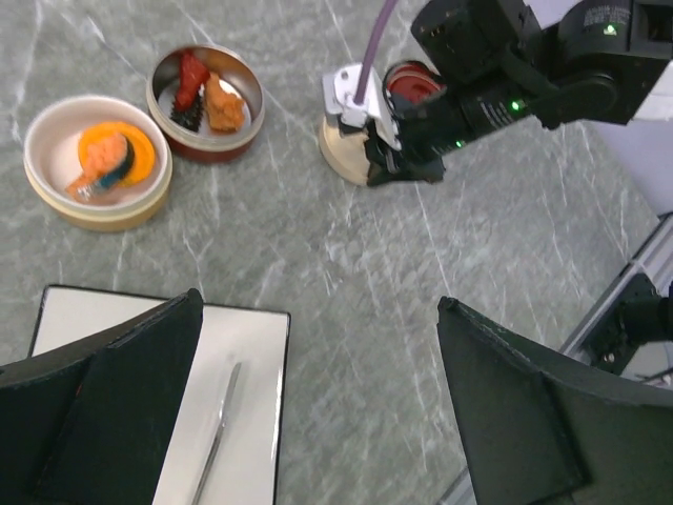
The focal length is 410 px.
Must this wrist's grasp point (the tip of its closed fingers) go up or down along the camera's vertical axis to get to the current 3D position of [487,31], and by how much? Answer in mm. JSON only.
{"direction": "up", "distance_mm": 176}

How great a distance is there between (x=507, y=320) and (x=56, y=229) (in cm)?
52.3

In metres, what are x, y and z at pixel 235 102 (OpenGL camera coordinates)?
(-0.103, 0.157, -0.423)

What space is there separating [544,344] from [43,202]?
1.985ft

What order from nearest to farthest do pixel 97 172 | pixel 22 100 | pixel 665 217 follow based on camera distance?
pixel 97 172 < pixel 22 100 < pixel 665 217

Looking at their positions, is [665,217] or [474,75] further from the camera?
[665,217]

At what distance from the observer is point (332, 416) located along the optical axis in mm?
424

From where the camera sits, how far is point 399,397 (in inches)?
17.96

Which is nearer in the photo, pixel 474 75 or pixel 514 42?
pixel 514 42

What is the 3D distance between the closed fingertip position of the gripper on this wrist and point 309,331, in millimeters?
297

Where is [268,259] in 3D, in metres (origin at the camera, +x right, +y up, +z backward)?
(-0.071, -0.004, -0.443)

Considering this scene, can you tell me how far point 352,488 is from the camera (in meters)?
0.412

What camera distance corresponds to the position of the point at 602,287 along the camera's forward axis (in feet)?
2.057

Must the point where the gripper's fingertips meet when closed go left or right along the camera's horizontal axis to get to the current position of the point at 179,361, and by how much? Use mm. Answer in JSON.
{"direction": "left", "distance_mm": 43}

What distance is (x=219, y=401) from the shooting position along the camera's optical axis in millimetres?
376

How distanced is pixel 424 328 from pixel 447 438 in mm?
125

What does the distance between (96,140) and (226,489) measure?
331 mm

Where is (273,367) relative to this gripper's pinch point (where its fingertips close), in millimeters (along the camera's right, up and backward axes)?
(-53, -91, -249)

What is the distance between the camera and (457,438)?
18.49 inches

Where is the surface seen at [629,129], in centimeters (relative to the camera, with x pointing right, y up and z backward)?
(53.5, 22.8, -74.0)

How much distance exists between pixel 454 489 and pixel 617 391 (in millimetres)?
458

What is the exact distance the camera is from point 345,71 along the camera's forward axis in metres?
0.336

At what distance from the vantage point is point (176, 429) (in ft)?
1.175

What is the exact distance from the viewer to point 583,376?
0.259ft

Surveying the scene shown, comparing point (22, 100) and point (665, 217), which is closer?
point (22, 100)

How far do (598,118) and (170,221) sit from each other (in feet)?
1.273

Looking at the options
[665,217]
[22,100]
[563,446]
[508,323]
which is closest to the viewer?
[563,446]
